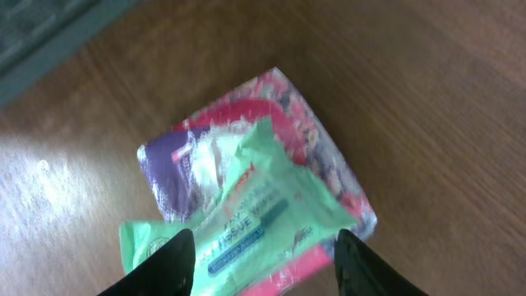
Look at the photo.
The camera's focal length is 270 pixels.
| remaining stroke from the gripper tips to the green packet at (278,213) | 1.3 in |
